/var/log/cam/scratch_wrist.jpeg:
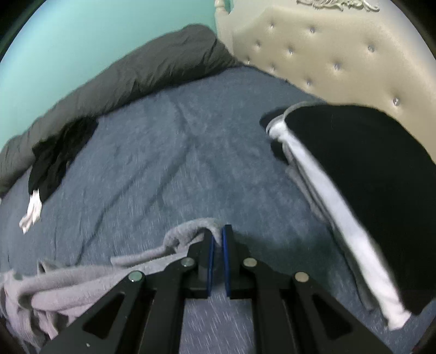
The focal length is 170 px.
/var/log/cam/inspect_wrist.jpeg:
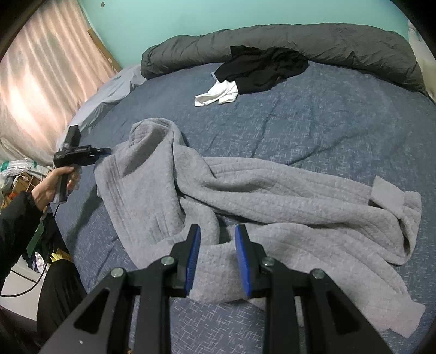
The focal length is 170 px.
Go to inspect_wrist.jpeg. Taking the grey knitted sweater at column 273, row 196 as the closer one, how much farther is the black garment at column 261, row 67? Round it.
27 cm.
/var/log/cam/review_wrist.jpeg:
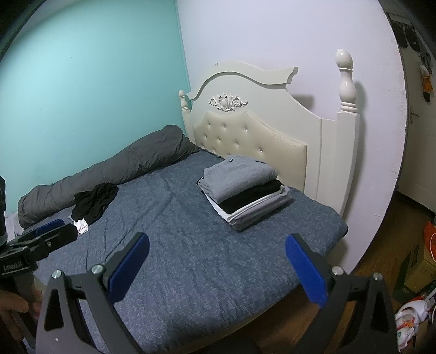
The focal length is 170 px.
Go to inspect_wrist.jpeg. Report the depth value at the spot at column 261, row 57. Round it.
51 cm.
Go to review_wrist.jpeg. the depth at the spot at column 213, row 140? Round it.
115 cm.
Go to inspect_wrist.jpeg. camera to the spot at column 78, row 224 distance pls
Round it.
39 cm.
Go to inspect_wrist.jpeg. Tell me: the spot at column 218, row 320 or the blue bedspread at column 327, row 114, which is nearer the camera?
The spot at column 218, row 320.
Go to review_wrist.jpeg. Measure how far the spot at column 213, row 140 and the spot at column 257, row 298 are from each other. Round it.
101 cm.
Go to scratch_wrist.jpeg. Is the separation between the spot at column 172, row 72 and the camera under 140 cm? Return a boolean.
True
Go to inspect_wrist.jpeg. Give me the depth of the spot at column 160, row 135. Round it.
38 cm.
